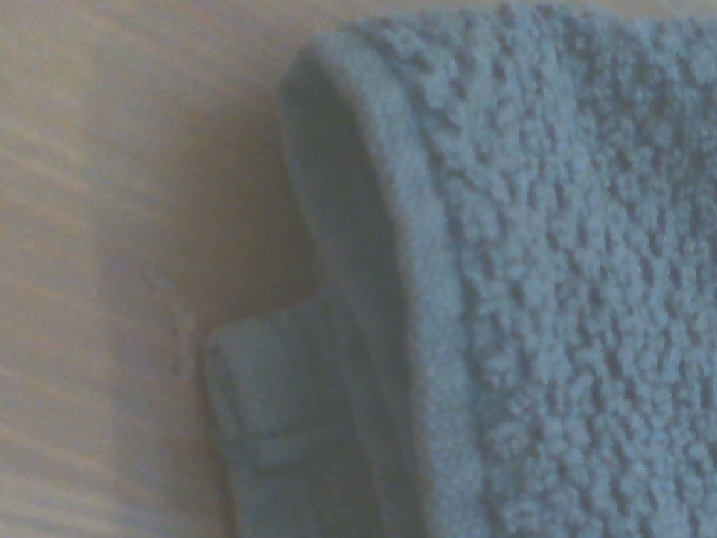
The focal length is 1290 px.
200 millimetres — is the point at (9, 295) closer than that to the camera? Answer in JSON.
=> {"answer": true}
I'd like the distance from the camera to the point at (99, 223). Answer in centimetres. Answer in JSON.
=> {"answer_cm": 13.5}
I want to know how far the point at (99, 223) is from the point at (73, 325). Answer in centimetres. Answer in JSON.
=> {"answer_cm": 1.1}
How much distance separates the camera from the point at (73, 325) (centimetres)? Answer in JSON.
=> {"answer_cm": 13.2}
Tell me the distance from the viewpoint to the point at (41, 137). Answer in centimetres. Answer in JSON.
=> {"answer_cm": 13.4}
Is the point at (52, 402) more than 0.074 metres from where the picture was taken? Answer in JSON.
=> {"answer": true}
